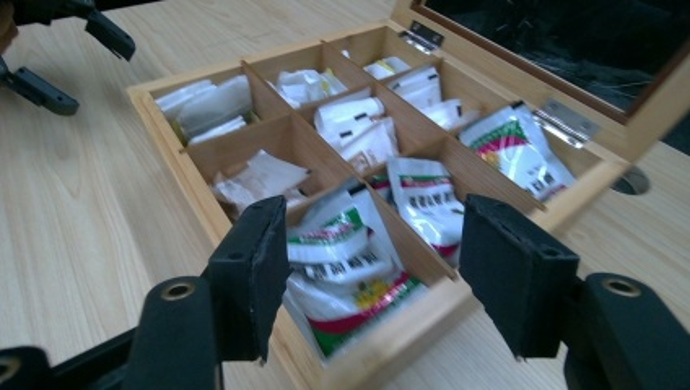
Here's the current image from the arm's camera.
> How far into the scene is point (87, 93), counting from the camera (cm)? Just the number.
34.9
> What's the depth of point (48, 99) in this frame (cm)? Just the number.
26.1
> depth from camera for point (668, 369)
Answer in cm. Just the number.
4.8
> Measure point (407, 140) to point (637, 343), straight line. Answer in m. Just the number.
0.205
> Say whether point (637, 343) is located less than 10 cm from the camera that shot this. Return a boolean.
true
